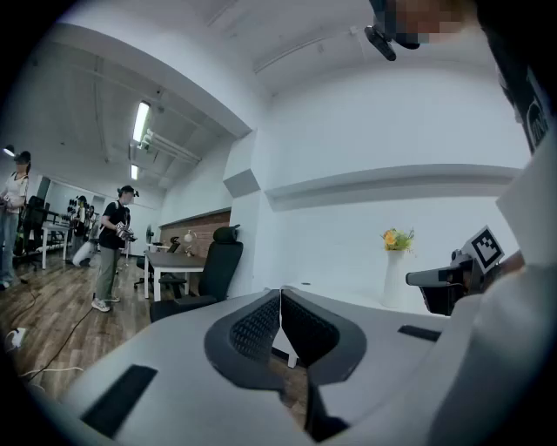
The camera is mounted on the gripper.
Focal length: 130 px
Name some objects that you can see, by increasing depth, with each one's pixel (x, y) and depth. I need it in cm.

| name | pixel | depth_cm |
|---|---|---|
| desk with white legs | [161, 262] | 95.8 |
| black office chair | [224, 253] | 102.8 |
| table lamp | [190, 236] | 192.3 |

